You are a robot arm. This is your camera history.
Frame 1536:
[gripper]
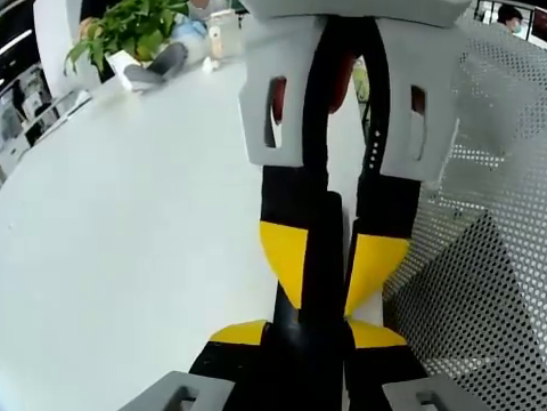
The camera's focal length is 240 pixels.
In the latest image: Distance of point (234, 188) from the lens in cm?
20.8 cm
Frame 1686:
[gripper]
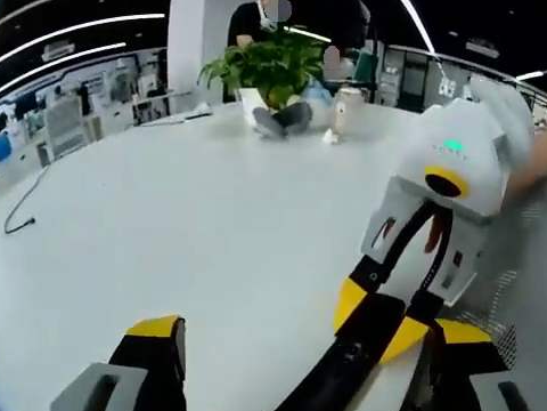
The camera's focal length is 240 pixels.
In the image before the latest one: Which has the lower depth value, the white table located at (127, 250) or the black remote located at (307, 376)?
the black remote
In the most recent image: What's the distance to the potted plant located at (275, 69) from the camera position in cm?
59.9 cm
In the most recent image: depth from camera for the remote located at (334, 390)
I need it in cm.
12.7 cm
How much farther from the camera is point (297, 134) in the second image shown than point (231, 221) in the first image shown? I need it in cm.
47.3 cm
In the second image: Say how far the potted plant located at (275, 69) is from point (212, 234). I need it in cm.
51.7 cm
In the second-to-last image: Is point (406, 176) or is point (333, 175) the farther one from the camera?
point (333, 175)
